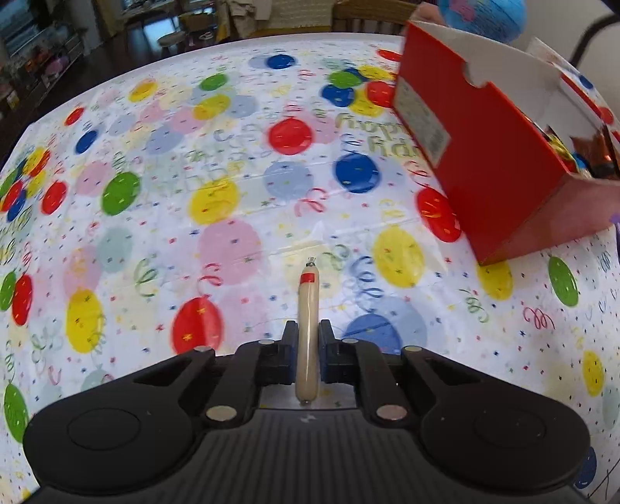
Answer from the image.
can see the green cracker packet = 0.
estimated depth of the box at (500, 186) = 6.2 in.
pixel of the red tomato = No red tomato in this image.
